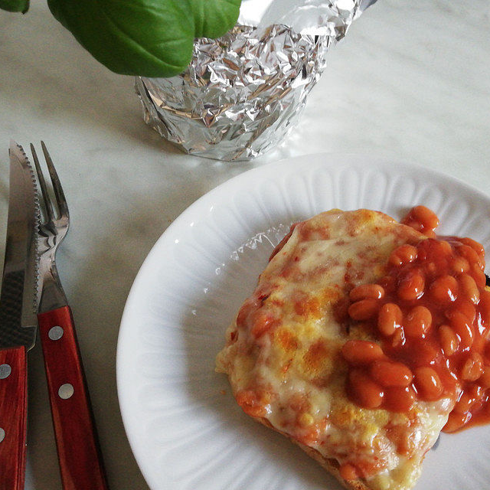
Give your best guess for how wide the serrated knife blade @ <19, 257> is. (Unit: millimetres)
16 mm
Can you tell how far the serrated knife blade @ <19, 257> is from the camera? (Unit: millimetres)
379 mm
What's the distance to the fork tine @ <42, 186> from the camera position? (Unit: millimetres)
406 mm
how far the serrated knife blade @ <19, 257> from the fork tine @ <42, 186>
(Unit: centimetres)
4.6 cm
